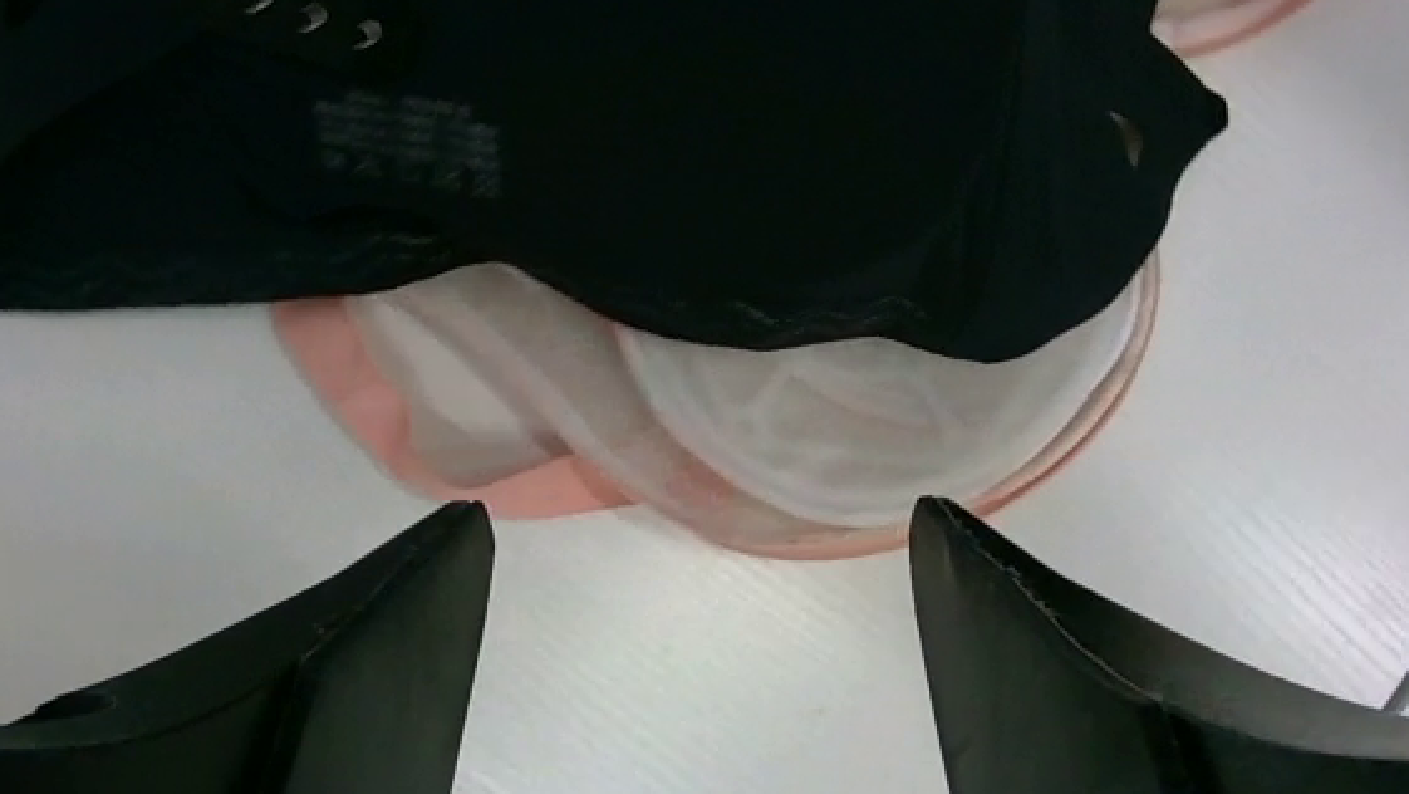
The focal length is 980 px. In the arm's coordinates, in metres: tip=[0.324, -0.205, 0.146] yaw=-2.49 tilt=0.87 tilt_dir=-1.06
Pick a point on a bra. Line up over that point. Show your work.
Bra: pixel (747, 71)
Spot straight below the gripper: (633, 468)
Error right in the picture ~ 0.024 m
Error up in the picture ~ 0.095 m
Picture right, in the arm's axes = (cos(yaw), sin(yaw)) = (cos(-2.49), sin(-2.49)) = (-0.795, -0.606)
Picture up, in the arm's axes = (-sin(yaw), cos(yaw)) = (0.606, -0.795)
Move = error right * picture right + error up * picture up = 0.024 * (-0.795, -0.606) + 0.095 * (0.606, -0.795) = (0.038, -0.090) m
Target = tip + move = (0.324, -0.205) + (0.038, -0.090) = (0.362, -0.295) m
Distance to move = sqrt(0.038**2 + (-0.090)**2) = 0.098 m
Lined up before moving (within 0.02 m)? 0.098 >= 0.02, so no
